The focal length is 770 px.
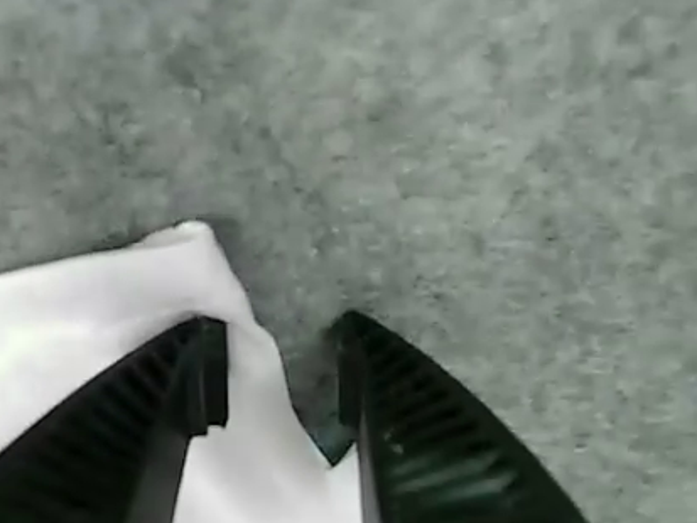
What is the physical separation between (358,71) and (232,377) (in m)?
0.054

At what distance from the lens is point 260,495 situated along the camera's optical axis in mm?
136

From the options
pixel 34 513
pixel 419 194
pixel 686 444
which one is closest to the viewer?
pixel 34 513

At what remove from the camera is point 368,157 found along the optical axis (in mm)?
104

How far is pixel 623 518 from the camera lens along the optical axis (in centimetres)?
14.2

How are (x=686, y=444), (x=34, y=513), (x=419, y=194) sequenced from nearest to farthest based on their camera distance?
(x=34, y=513) < (x=419, y=194) < (x=686, y=444)

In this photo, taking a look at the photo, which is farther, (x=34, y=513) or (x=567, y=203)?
(x=567, y=203)

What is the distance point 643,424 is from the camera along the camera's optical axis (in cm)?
13.1

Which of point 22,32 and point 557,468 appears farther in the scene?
point 557,468

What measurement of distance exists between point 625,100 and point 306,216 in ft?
0.144

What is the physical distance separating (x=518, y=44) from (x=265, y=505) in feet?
0.289

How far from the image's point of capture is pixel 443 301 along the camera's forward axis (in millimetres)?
117

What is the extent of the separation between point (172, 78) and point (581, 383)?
0.256 ft

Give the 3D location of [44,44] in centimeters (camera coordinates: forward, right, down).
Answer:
(9.4, -3.9, -2.8)

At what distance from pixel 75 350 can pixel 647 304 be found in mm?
87

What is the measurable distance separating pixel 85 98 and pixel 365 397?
54 mm

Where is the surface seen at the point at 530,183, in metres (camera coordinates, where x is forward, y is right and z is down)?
(0.107, 0.024, -0.011)

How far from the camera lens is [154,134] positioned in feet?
0.331

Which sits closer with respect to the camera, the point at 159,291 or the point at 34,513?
the point at 34,513

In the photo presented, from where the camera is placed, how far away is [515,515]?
0.088 meters

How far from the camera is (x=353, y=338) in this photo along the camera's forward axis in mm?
113

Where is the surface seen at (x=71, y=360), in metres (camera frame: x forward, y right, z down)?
(0.120, -0.044, 0.016)

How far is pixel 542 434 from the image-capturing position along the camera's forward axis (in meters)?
0.132
